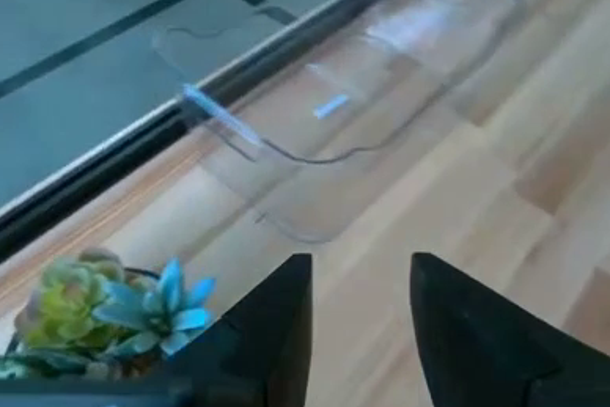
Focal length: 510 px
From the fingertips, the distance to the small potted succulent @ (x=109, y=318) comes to 17 centimeters.
